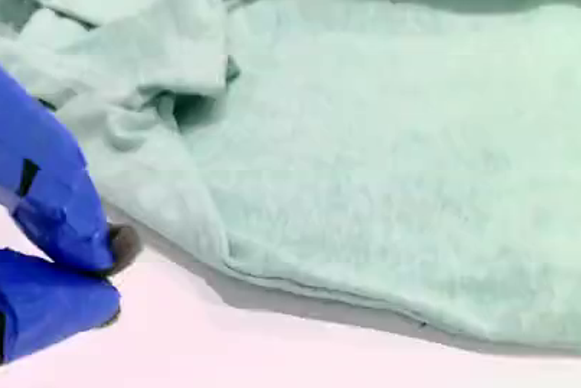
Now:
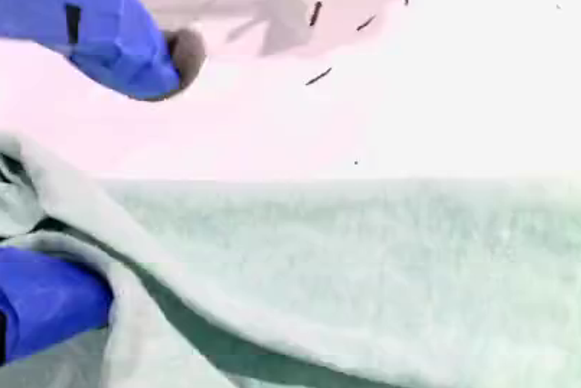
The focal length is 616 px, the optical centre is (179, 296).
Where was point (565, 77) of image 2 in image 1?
out of view
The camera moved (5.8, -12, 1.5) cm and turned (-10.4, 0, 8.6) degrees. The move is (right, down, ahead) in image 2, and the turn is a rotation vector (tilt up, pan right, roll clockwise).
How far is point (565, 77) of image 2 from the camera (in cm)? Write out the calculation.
Same point in image 1: out of view, so can't triangulate
Depth by eye ≈ 18.2 cm
